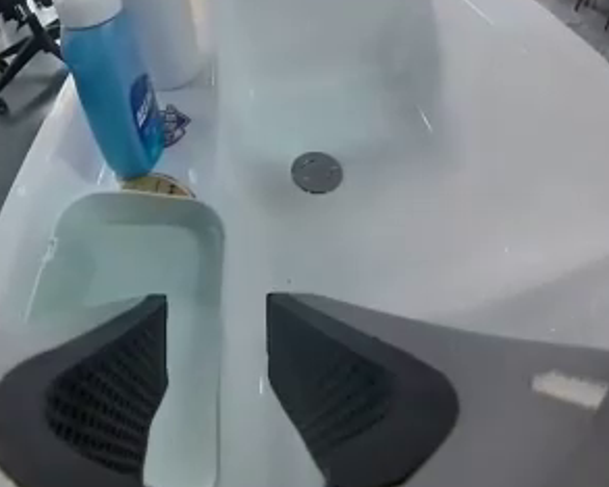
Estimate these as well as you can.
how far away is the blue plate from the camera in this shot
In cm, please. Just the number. no blue plate visible
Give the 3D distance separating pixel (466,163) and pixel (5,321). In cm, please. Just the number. 41.1
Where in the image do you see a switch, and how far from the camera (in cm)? switch not visible
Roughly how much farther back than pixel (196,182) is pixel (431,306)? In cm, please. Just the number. 15.2
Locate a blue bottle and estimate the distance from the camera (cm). (113,84), 10.4 cm
